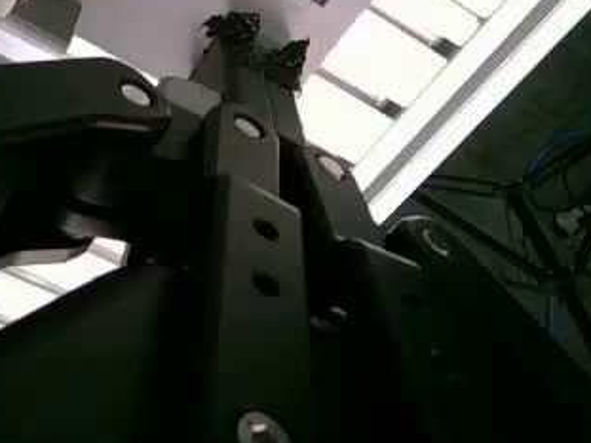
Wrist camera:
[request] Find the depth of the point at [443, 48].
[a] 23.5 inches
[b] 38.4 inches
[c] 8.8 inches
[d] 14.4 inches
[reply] d
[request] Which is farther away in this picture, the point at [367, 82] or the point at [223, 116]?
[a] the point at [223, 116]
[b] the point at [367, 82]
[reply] b
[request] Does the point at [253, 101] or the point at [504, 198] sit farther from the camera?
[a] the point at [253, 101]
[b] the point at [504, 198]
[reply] b
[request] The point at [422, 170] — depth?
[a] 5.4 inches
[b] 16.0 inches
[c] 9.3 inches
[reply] b
